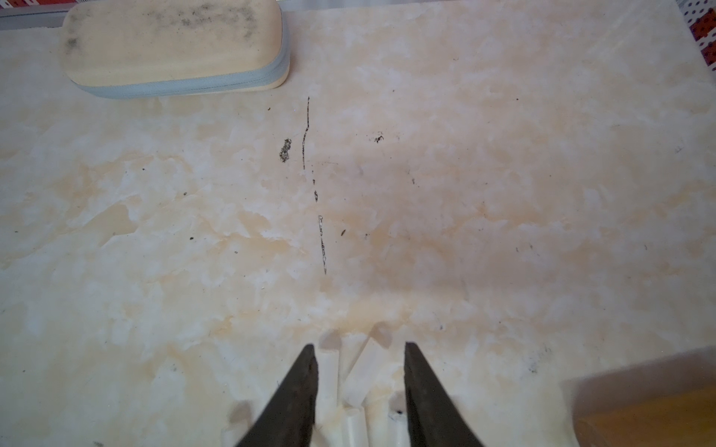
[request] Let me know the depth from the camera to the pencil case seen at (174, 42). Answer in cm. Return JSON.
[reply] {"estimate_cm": 18.9}
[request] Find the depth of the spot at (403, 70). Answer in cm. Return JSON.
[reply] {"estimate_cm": 23.1}
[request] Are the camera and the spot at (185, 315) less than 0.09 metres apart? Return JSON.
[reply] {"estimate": false}
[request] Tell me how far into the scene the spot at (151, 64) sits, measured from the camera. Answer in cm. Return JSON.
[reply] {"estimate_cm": 19.2}
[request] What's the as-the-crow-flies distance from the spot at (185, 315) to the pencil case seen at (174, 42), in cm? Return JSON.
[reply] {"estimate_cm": 19.1}
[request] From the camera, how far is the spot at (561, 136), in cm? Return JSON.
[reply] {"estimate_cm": 21.0}
